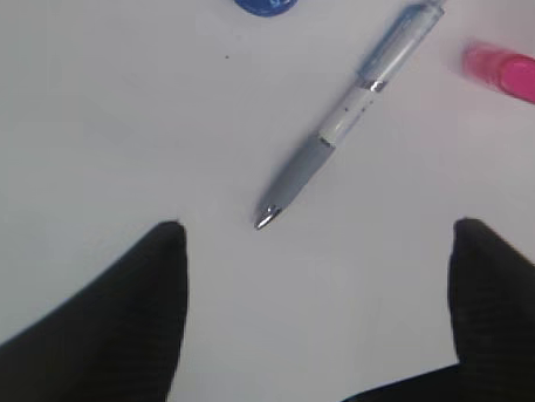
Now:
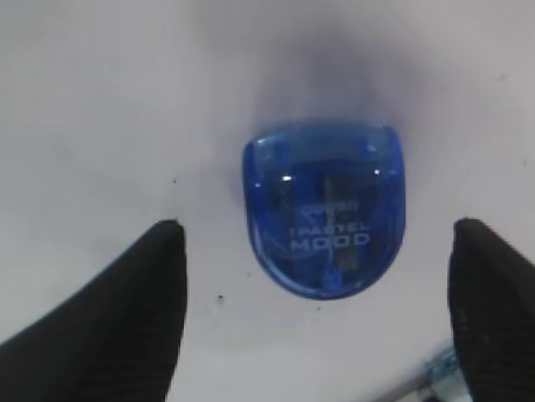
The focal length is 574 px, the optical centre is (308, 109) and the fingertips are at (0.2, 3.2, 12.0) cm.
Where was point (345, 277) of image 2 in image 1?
out of view
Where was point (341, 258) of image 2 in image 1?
out of view
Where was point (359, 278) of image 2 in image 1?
out of view
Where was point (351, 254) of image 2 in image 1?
out of view
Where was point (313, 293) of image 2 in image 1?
[267, 13]
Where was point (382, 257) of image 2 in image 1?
out of view
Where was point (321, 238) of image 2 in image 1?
out of view
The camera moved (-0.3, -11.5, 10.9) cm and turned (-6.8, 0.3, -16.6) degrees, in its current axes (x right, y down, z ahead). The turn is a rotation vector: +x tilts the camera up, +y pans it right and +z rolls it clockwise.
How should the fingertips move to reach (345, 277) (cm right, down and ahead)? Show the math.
Same point in image 1: out of view, so can't triangulate
Depth by eye ≈ 13.0 cm
Right of the camera = (x - centre x) * depth / focal length = (345 - 308) * 13.0 / 574 = 0.8 cm
Down from the camera = (y - centre y) * depth / focal length = (277 - 109) * 13.0 / 574 = 3.8 cm
Offset = (right, down, depth) - fingertips = (0.8, 3.8, 13.0) - (0.2, 3.2, 12.0) = (0.6, 0.6, 1.0) cm
Between the fingers? maybe
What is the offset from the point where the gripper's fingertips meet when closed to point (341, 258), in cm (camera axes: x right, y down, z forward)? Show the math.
Same point in image 1: out of view, so can't triangulate
Depth by eye ≈ 12.7 cm
Right of the camera = (x - centre x) * depth / focal length = (341 - 308) * 12.7 / 574 = 0.7 cm
Down from the camera = (y - centre y) * depth / focal length = (258 - 109) * 12.7 / 574 = 3.3 cm
Offset = (right, down, depth) - fingertips = (0.7, 3.3, 12.7) - (0.2, 3.2, 12.0) = (0.5, 0.1, 0.7) cm
Between the fingers? maybe
